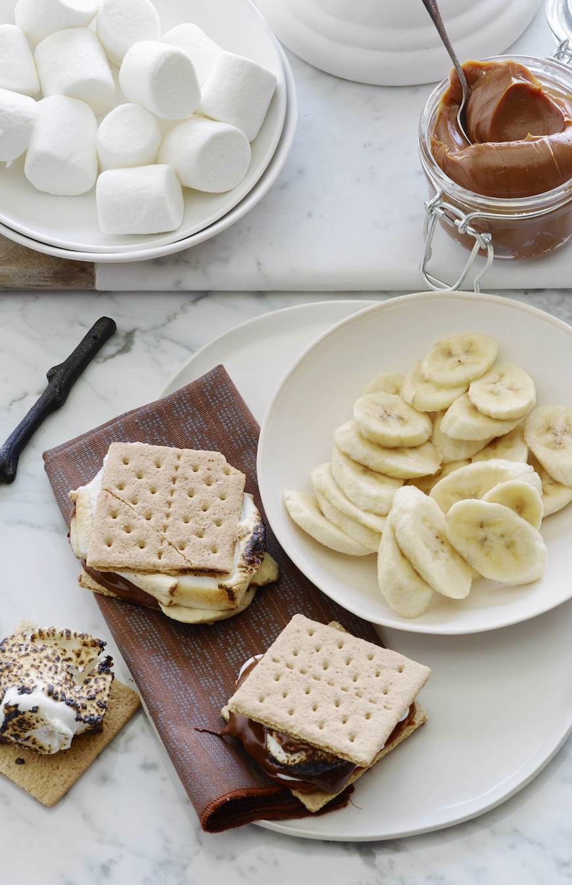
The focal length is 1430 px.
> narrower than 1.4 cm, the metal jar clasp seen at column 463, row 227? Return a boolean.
False
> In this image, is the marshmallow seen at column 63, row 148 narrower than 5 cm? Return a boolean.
True
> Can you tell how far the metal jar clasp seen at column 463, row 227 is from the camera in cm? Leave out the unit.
59.6
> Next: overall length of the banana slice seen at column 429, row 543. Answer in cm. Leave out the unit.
4.8
